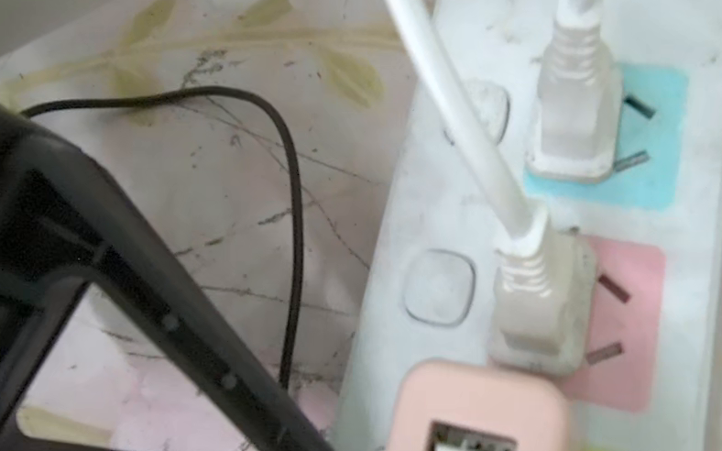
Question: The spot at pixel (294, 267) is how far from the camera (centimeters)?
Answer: About 18.8 cm.

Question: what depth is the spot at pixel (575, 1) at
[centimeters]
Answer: About 11.0 cm.

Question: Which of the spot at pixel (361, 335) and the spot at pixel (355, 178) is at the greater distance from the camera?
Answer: The spot at pixel (355, 178).

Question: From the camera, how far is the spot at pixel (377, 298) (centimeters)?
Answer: About 14.7 cm.

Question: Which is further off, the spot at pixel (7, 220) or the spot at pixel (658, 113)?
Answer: The spot at pixel (658, 113).

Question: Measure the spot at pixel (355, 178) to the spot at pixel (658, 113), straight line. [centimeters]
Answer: About 9.0 cm.

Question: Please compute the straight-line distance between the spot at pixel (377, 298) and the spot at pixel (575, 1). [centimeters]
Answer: About 7.4 cm.

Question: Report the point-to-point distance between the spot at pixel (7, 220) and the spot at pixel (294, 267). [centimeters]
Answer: About 9.4 cm.

